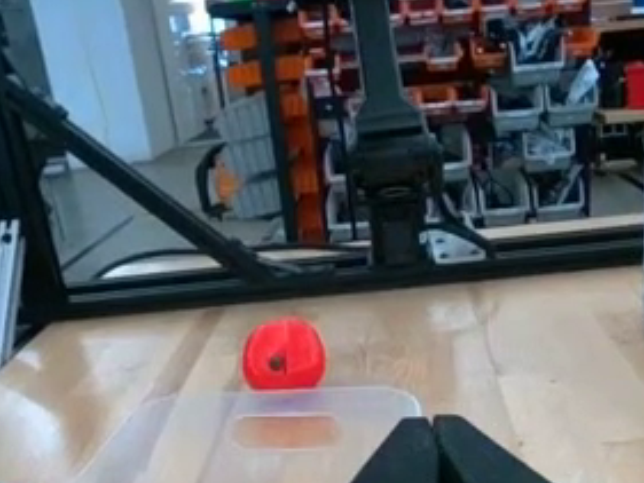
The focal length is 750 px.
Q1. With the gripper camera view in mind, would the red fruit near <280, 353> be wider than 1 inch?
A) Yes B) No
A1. A

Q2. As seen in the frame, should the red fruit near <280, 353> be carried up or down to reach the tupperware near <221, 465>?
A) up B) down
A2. B

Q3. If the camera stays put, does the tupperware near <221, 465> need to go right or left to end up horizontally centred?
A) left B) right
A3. B

